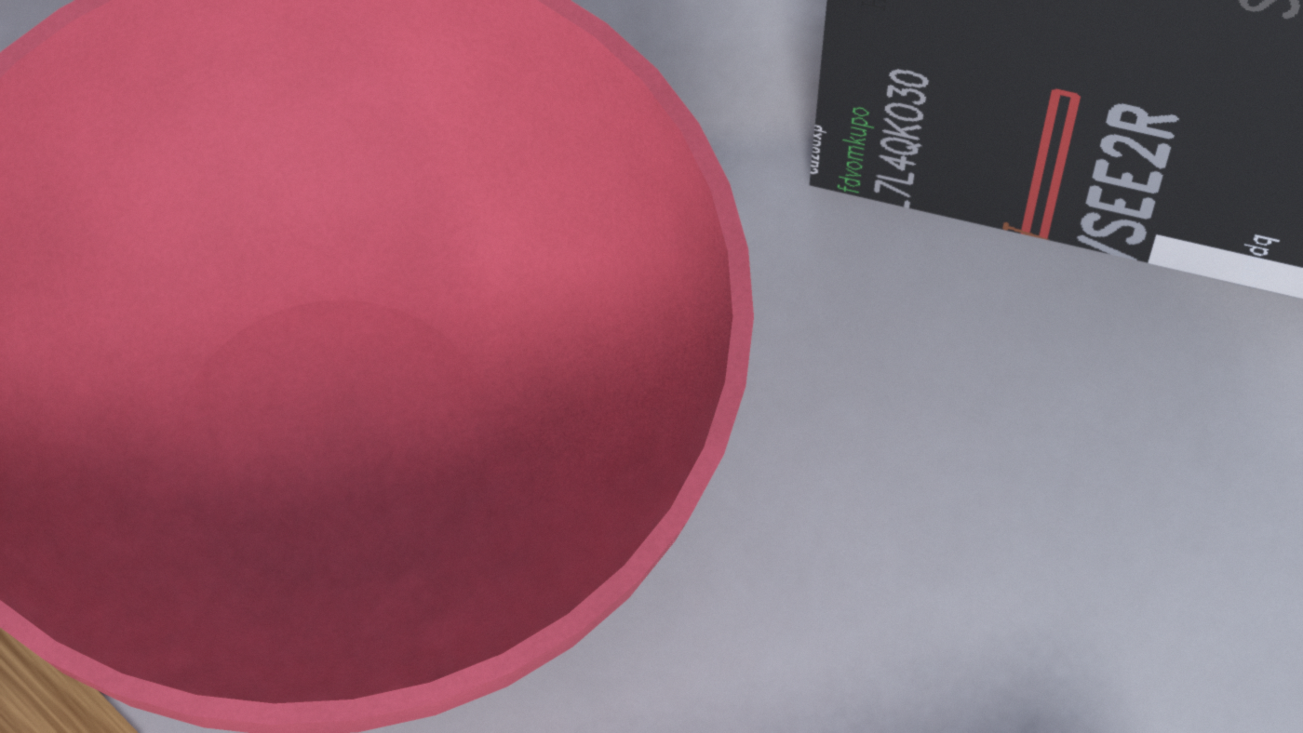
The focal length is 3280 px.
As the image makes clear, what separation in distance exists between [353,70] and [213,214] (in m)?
0.032

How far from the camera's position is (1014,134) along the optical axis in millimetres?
501

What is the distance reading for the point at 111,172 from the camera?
50.6 cm

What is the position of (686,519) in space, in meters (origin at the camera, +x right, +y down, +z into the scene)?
(0.005, 0.021, 0.451)

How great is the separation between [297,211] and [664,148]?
0.067 meters

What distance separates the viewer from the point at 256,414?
50.9cm

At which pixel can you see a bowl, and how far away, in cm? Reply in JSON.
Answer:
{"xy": [348, 348], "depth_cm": 51.4}

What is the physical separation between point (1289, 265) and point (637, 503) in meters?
0.113

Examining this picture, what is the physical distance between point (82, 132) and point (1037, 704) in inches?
6.65

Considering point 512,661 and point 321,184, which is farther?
point 321,184

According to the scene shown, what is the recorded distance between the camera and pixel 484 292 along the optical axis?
0.517 meters

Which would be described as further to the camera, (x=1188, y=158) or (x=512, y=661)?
(x=1188, y=158)

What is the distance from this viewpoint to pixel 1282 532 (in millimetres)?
505

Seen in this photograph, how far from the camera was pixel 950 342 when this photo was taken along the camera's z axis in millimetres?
519

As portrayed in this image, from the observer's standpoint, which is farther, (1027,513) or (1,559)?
(1027,513)

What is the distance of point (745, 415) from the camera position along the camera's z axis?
51.4 centimetres

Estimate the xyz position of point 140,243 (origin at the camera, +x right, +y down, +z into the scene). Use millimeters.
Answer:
(-80, -19, 512)

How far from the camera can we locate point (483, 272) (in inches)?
20.33
